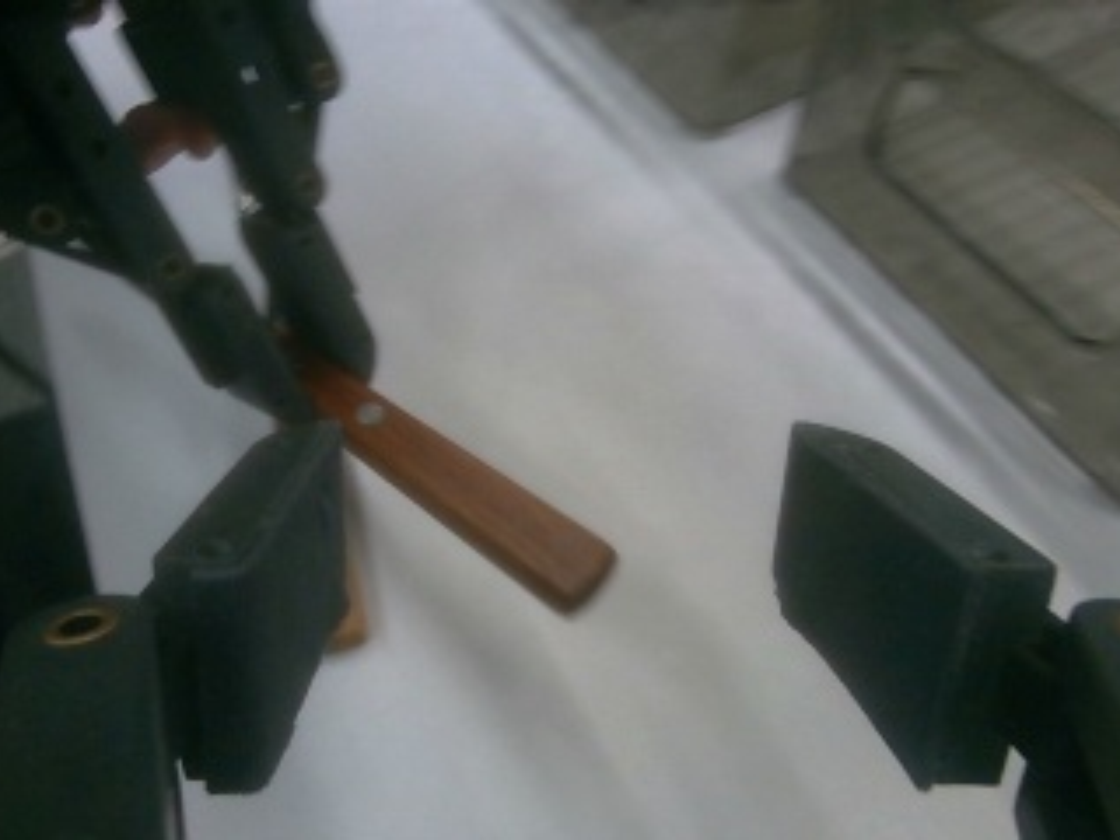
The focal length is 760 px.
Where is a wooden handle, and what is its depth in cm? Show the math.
Position in the image: (551, 554)
Edges: (429, 508), (466, 452)
Span in the image = sqrt((466 - 429)^2 + (508 - 452)^2) = 67 px
True span ≈ 1.4 cm
Distance = focal length * true span / span in the image = 760 * 1.4 / 67 = 15.9 cm
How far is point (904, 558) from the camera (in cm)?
7.5
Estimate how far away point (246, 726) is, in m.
0.070
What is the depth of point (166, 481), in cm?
21.5
